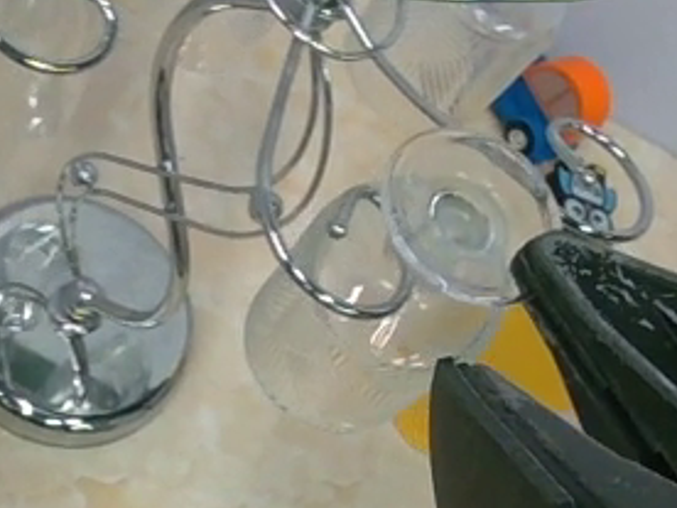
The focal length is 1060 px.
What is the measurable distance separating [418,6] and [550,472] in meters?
0.306

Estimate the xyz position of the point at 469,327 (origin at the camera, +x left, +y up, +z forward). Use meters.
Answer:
(-0.036, -0.021, 0.309)

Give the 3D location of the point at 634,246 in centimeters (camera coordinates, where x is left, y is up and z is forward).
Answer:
(-22.8, 0.6, 86.1)

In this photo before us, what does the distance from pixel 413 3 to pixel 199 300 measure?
306mm

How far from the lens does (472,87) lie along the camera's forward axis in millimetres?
461

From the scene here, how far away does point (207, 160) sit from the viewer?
0.694 m

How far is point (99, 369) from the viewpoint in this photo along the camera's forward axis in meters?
0.578

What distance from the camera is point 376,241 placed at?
0.972 feet

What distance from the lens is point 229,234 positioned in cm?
66.2

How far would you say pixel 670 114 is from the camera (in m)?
0.899

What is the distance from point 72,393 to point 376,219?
1.058 feet

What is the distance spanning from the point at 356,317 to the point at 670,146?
69.2cm

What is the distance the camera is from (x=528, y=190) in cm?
31.4

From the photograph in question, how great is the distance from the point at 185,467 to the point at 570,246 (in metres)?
0.357

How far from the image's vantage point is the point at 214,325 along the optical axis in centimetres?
64.6

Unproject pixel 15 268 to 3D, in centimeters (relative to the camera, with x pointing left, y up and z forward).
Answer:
(18.0, -0.8, 57.2)

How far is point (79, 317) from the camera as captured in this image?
578 mm

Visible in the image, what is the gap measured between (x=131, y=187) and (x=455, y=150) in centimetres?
38.3
